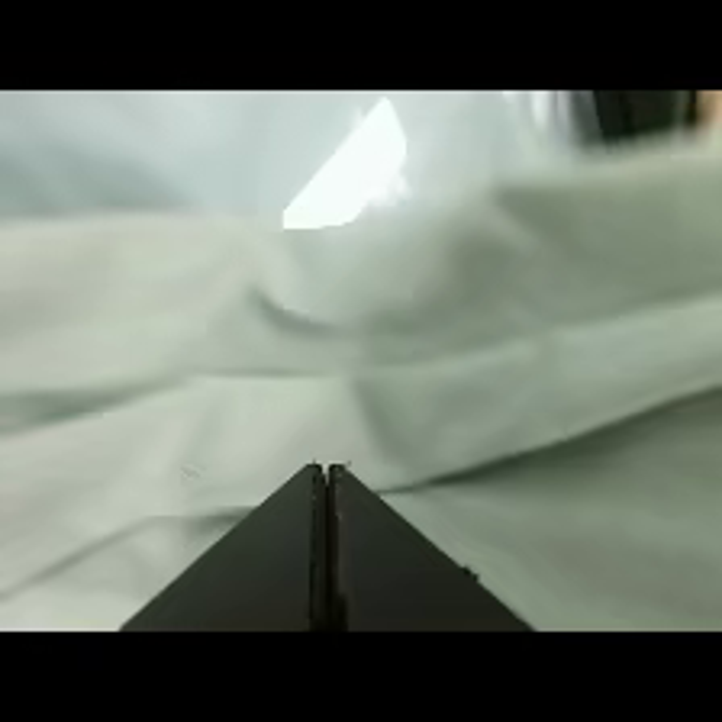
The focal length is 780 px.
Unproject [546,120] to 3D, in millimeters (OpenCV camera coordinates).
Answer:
(91, -110, 336)

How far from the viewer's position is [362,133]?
27.4 cm

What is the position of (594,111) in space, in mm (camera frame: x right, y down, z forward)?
(119, -121, 357)

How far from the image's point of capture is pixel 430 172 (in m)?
0.297

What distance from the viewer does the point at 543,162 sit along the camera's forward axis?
13.45 inches

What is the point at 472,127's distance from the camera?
306mm

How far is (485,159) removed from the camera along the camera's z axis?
0.315 meters

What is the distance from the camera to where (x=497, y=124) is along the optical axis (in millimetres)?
315

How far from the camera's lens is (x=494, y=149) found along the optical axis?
31.8 cm

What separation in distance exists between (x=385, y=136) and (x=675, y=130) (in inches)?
6.38

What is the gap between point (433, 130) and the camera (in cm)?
29.3

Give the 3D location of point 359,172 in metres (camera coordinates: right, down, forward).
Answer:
(0.008, -0.072, 0.277)

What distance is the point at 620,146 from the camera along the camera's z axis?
1.208ft
